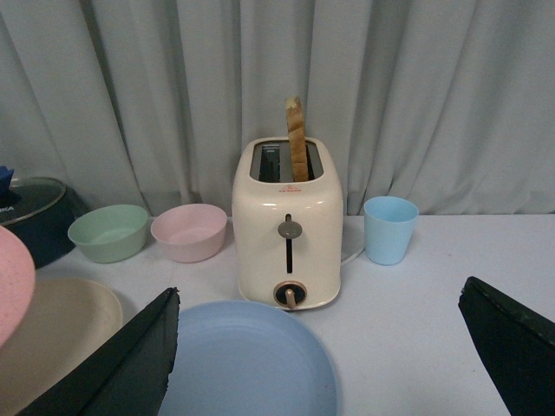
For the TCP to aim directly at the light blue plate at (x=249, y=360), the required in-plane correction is four centimetres to the left and twenty-six centimetres down.
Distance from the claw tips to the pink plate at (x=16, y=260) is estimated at thirty-eight centimetres.
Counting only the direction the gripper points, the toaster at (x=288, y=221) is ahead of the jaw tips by twenty-three centimetres.
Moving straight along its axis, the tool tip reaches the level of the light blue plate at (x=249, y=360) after seventeen centimetres.
